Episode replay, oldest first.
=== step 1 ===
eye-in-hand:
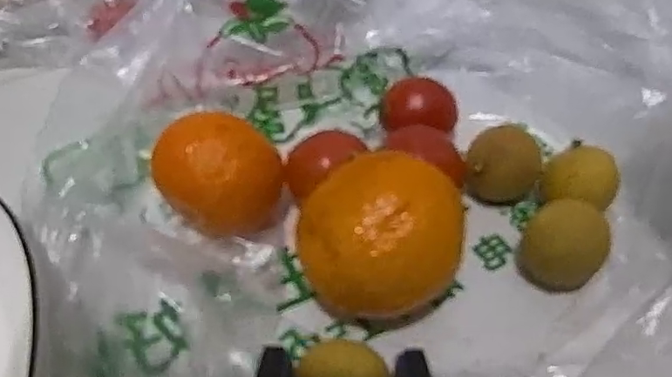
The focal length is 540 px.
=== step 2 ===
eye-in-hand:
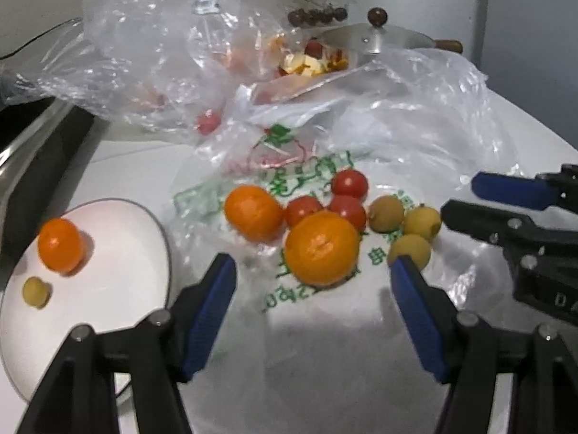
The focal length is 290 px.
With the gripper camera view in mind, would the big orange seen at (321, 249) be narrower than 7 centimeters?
Yes
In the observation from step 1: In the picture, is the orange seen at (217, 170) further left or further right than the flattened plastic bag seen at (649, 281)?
Left
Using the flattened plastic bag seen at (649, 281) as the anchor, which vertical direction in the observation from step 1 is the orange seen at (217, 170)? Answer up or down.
Up
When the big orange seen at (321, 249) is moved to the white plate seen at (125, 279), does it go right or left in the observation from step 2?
Left
